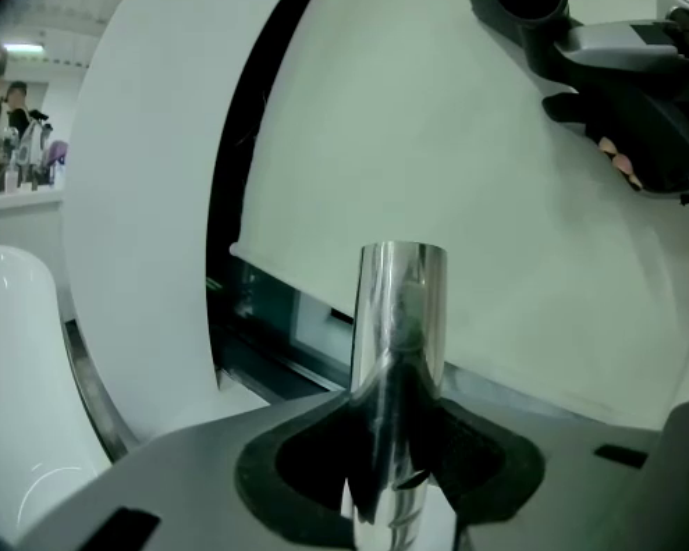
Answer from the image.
The image puts the spot at <241, 383> at a depth of 44.3 cm.
The range from the camera to the spot at <219, 411> is 36.7 cm.
The image puts the spot at <297, 362> at a depth of 49.8 cm.
From where the picture was taken, the spot at <255, 308> is about 58.7 cm away.
Of the spot at <198, 374> and the spot at <318, 355>, the one in front from the camera's view is the spot at <198, 374>.
The depth at the spot at <227, 412> is 37.0 cm.
